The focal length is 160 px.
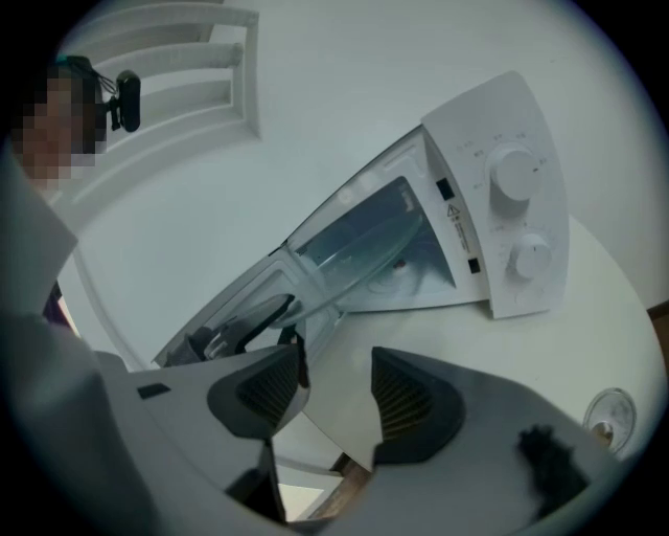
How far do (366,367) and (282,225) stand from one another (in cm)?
59.6

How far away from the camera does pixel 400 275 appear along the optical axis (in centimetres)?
33.9

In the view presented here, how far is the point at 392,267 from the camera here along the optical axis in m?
0.39

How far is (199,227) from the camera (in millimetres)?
444

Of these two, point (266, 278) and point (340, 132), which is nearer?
point (266, 278)

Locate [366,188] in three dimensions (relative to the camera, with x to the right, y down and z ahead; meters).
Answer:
(0.036, -0.098, 0.181)

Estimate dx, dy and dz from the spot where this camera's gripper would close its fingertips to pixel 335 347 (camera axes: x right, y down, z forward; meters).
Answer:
(0.003, 0.127, 0.234)

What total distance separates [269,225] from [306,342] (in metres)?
0.48

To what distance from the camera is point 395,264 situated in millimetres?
389

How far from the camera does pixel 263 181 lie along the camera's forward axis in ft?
2.04

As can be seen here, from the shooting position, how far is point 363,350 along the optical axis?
0.944 feet

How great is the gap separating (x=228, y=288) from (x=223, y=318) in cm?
5.6

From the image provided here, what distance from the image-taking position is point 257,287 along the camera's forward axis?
0.30m

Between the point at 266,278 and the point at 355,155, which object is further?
the point at 355,155

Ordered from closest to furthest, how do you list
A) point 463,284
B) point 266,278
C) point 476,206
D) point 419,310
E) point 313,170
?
point 476,206
point 463,284
point 419,310
point 266,278
point 313,170

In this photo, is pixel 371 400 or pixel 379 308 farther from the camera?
pixel 379 308

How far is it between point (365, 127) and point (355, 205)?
424 millimetres

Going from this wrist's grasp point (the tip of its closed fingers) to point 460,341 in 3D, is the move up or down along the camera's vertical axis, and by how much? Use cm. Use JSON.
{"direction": "down", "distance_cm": 5.1}

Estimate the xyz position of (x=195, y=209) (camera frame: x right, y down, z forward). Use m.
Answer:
(-0.512, -0.212, 0.443)

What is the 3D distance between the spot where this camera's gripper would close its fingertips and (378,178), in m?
0.18

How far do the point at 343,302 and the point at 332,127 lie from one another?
590 mm

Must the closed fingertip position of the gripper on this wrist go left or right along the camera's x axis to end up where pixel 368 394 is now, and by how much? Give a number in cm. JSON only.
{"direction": "right", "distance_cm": 5.6}

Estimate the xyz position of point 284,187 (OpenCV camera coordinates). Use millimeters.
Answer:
(-245, -379, 680)

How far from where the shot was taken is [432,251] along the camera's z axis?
325 millimetres

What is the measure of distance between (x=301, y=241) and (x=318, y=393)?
0.31 metres

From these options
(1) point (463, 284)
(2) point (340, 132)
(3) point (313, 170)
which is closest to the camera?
(1) point (463, 284)

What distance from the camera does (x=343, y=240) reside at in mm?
479
